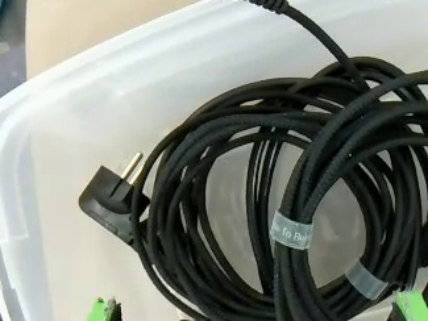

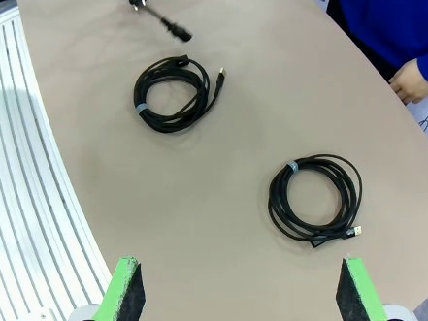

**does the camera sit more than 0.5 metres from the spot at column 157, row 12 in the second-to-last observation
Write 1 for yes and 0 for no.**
0

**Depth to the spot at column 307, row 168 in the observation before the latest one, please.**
Roughly 0.180 metres.

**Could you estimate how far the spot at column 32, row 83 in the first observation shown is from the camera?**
Roughly 0.204 metres.

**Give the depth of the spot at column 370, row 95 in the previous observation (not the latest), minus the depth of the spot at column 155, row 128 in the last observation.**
-0.356 metres.

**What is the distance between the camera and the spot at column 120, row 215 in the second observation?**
Roughly 0.484 metres.

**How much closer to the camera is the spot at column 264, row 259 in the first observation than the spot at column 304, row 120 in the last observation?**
0.335 metres.

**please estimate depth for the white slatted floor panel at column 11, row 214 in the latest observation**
Roughly 0.613 metres.

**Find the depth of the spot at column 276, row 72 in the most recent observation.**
Roughly 0.613 metres.

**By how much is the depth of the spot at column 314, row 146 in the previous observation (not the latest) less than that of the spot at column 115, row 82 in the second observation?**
0.398 metres.

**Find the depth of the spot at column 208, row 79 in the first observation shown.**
Roughly 0.245 metres.

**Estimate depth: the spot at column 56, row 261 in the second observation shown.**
Roughly 0.585 metres.

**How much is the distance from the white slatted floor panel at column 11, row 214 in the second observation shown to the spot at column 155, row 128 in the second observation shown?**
Roughly 0.359 metres.

